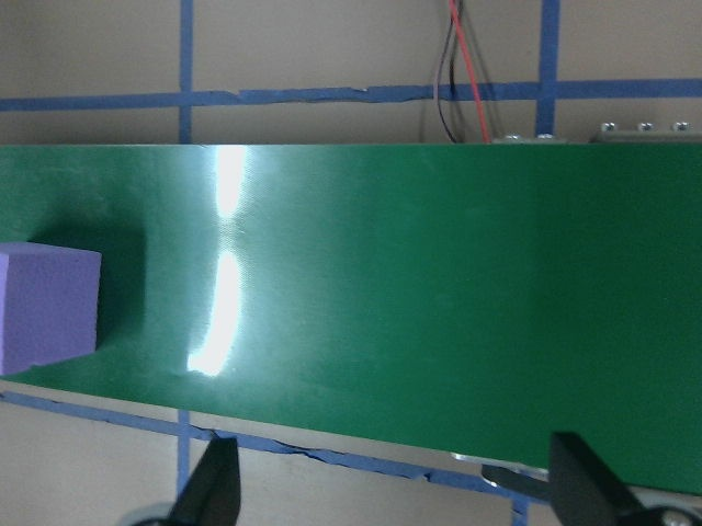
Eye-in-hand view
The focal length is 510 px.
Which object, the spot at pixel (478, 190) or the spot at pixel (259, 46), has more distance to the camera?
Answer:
spot at pixel (259, 46)
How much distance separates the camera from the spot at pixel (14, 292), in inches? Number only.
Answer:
10.1
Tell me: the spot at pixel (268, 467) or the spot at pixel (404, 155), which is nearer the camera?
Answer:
spot at pixel (404, 155)
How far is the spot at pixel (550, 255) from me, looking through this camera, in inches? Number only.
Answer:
9.1
